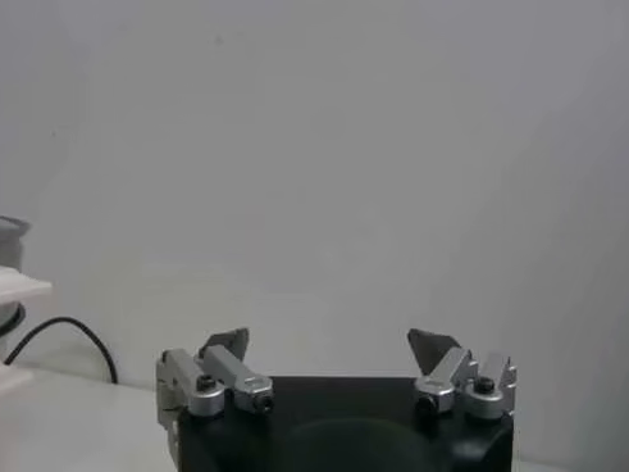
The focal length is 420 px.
For this image, determine the depth of the spot at pixel (547, 404). Give it in inches. Leave out the unit.
18
Measure how far the spot at pixel (547, 404) and the spot at pixel (268, 302) are from each other. Give it in inches. Leave out the unit.
13
Checking: how far is the spot at pixel (331, 250) from my camera right now (inches)? Leave out the unit.
20
Which is the more distant of the spot at pixel (192, 239) and the spot at pixel (592, 193)?
spot at pixel (192, 239)
Depth of the spot at pixel (210, 262) from the viewer (inches)? Leave out the unit.
21
Judging from the image, how far is the spot at pixel (592, 193) from the spot at pixel (192, 239) (inches)? Leave out the unit.
19
Find the distance between the spot at pixel (268, 302) and the camera. Give it in inches. Leave out the unit.
21
